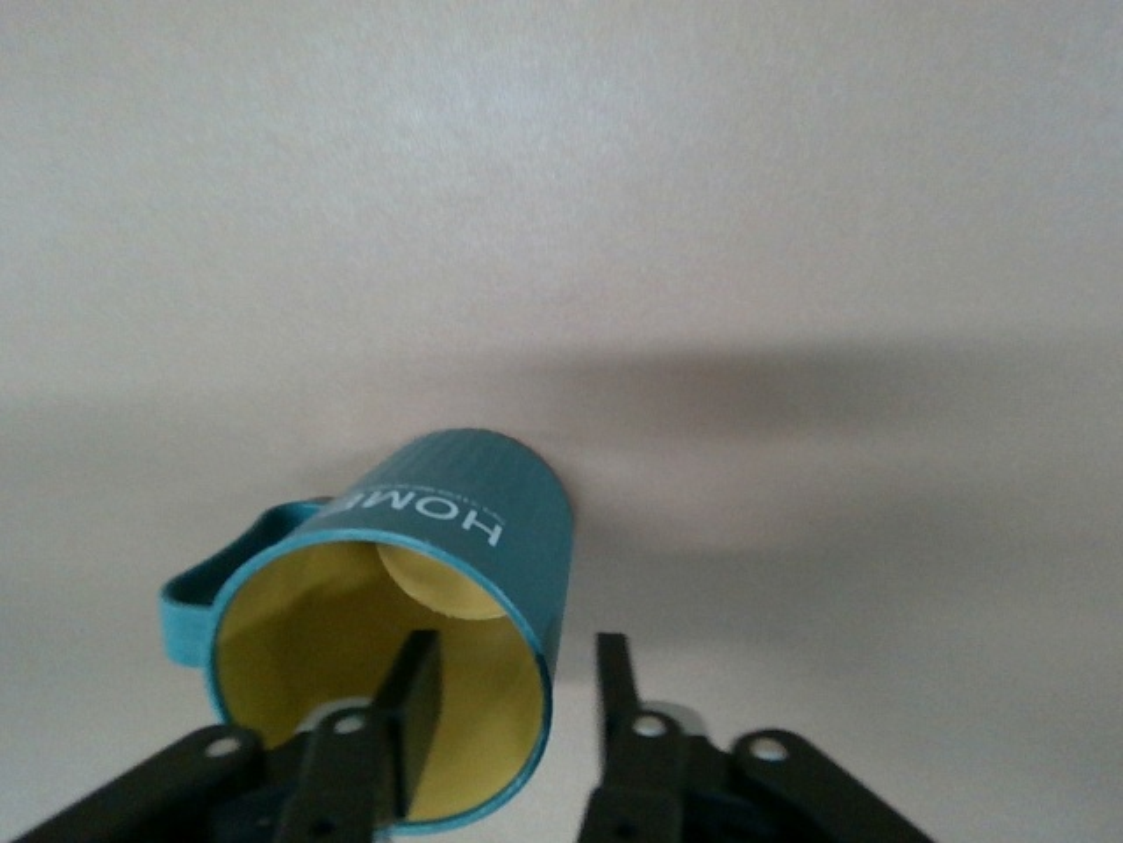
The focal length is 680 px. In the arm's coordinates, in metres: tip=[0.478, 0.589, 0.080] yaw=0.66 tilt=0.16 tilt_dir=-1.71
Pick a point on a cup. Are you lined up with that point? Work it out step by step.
Cup: at (450, 543)
Spot straight below the gripper: (560, 536)
Error right in the image ≈ -0.014 m
Error up in the image ≈ 0.035 m
Image right, in the arm's axes = (cos(yaw), sin(yaw)) = (cos(0.66), sin(0.66)) = (0.790, 0.613)
Image up, in the arm's axes = (-sin(yaw), cos(yaw)) = (-0.613, 0.790)
Move = error right · image right + error up · image up = -0.014 · (0.790, 0.613) + 0.035 · (-0.613, 0.790) = (-0.033, 0.019) m
Goal = tip + move = (0.478, 0.589) + (-0.033, 0.019) = (0.445, 0.608) m
Distance to move = √((-0.033)² + 0.019²) = 0.038 m
Lined up (within 0.02 m)? 0.038 ≥ 0.02, so no
